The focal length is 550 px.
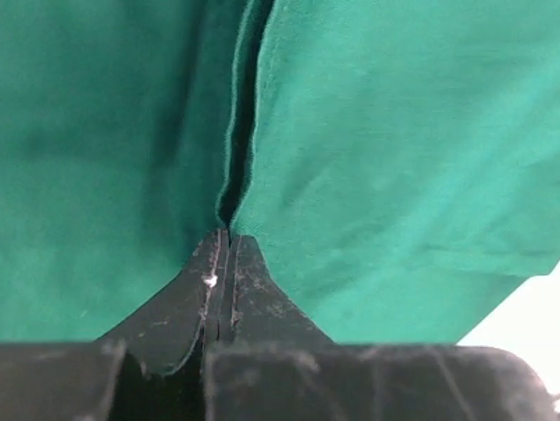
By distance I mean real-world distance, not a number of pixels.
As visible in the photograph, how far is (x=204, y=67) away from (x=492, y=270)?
0.17 meters

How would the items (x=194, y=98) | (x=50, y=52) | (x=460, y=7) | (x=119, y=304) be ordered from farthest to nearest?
1. (x=460, y=7)
2. (x=194, y=98)
3. (x=50, y=52)
4. (x=119, y=304)

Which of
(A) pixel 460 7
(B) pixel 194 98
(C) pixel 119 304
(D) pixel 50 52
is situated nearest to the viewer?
(C) pixel 119 304

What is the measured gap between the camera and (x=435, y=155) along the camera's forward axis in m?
0.22

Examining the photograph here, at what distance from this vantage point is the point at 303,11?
0.547 ft

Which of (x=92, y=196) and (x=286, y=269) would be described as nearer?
(x=92, y=196)

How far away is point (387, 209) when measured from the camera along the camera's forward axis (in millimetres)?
217

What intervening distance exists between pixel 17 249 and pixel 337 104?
0.12 metres

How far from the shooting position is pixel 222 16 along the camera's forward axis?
16.7 centimetres

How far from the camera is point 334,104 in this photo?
19.4cm

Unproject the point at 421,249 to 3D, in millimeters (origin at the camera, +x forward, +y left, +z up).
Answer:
(241, -61, -17)

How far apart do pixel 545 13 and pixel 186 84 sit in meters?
0.15

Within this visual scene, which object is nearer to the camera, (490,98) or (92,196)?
(92,196)

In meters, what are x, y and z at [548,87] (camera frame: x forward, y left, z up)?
(0.230, -0.112, 0.051)

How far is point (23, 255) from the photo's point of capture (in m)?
0.18

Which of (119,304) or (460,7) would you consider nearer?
(119,304)

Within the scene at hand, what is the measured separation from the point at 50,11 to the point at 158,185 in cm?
6.7

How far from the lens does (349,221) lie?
0.705 feet

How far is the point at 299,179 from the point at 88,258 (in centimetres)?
8.0

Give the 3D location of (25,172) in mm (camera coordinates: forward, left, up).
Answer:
(167, 80, 12)

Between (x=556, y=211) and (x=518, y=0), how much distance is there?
111 mm

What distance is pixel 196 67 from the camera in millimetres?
174

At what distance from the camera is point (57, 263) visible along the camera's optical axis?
7.37 inches
